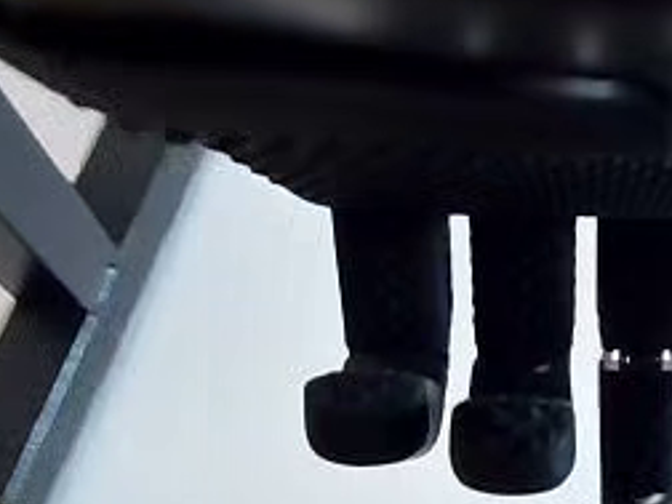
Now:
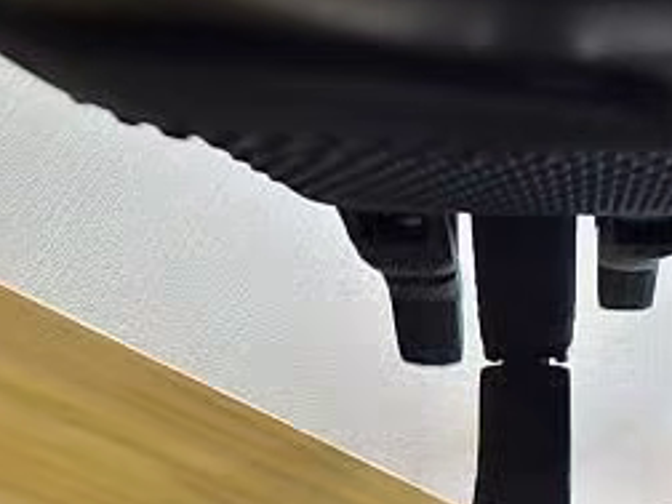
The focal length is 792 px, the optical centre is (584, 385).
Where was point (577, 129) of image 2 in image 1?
on the gripper
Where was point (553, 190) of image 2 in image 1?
on the gripper
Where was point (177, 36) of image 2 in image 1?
on the gripper
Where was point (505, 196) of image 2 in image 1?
on the gripper
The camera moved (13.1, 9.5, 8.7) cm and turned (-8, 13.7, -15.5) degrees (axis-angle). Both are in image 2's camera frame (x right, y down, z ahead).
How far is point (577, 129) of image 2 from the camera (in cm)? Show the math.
In image 1: it moves with the camera, so can't triangulate
Depth by eye ≈ 5.8 cm
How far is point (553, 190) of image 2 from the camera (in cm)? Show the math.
In image 1: it moves with the camera, so can't triangulate
Depth by eye ≈ 7.3 cm
